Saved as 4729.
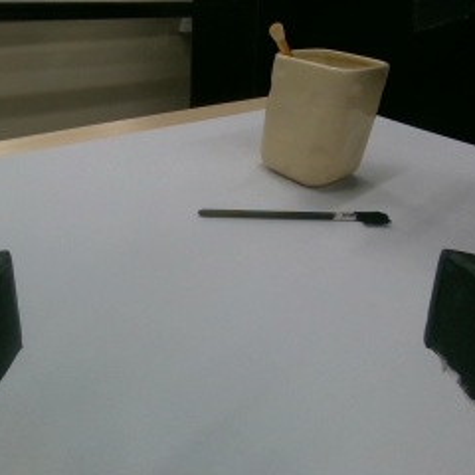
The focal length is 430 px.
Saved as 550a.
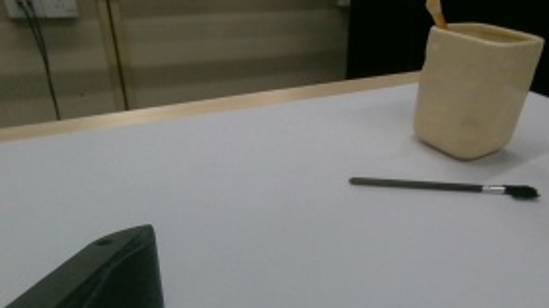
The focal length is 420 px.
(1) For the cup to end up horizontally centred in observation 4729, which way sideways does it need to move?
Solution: left
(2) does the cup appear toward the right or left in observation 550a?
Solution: right
